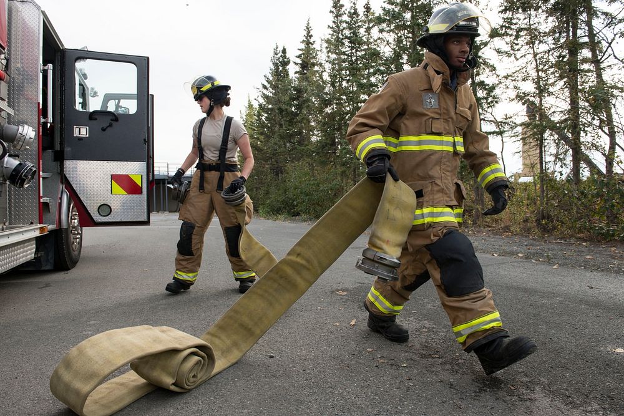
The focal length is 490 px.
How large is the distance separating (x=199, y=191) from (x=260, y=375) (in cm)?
250

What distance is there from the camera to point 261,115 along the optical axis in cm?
3494

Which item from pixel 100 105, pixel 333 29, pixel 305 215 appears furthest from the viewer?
pixel 333 29

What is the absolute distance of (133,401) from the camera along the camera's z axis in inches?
90.0

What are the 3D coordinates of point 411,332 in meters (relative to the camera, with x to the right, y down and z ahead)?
(0.70, 0.88, 3.42)

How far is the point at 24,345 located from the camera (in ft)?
10.6

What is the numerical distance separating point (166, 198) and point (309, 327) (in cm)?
2495

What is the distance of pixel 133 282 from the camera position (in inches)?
215

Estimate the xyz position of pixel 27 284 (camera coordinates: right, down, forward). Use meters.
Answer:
(-3.21, 0.86, 5.47)

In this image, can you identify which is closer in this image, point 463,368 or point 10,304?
point 463,368

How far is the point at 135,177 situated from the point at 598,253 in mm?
7051

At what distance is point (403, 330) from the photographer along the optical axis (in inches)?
126

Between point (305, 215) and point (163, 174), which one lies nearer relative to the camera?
point (305, 215)

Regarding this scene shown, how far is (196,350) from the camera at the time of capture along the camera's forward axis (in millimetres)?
2385

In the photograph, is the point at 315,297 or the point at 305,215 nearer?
the point at 315,297

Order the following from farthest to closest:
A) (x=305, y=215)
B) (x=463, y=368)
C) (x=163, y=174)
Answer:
1. (x=163, y=174)
2. (x=305, y=215)
3. (x=463, y=368)

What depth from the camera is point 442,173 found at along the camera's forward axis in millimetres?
2795

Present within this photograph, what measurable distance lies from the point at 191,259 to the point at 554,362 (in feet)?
10.6

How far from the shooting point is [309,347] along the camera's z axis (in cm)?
310

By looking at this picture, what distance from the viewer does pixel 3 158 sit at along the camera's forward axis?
4.58 meters

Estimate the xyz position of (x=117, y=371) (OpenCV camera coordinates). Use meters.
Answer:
(-1.07, 0.90, 2.68)

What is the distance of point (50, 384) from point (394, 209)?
6.01 ft

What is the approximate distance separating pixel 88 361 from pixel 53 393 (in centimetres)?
24
